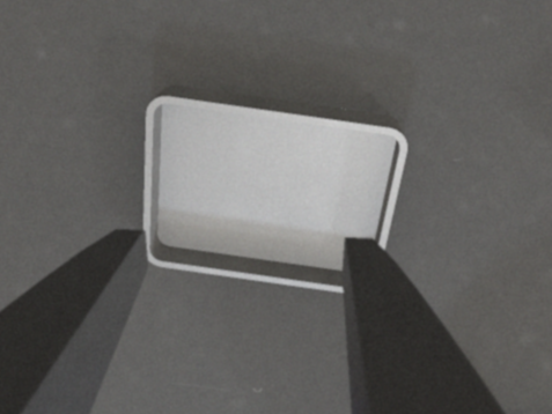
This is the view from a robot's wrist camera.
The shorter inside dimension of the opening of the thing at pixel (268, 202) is 5.8 cm.
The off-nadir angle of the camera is 29°.
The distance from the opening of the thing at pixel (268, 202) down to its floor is 1.0 cm.
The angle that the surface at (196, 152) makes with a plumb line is 90°.
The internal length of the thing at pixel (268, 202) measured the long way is 7.6 cm.
